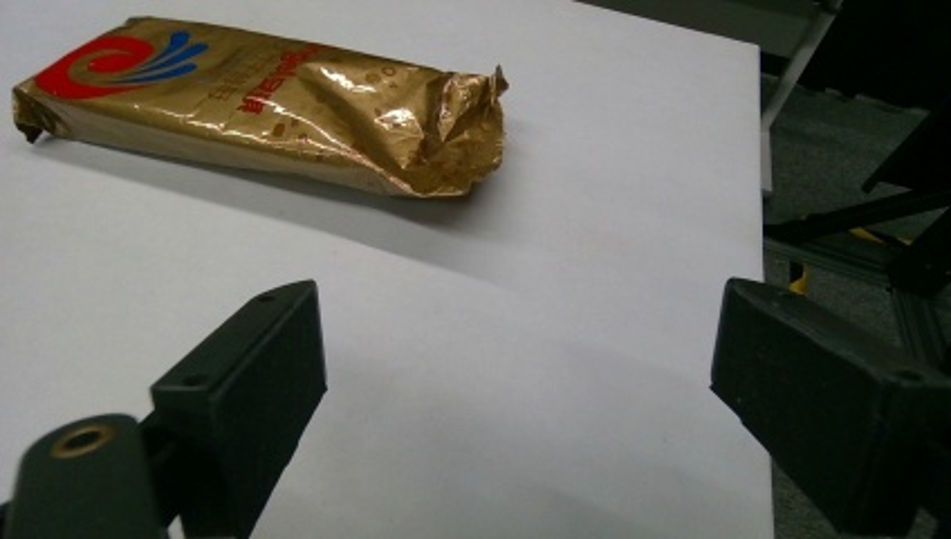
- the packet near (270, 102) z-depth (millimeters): 180
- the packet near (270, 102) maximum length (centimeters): 17.8
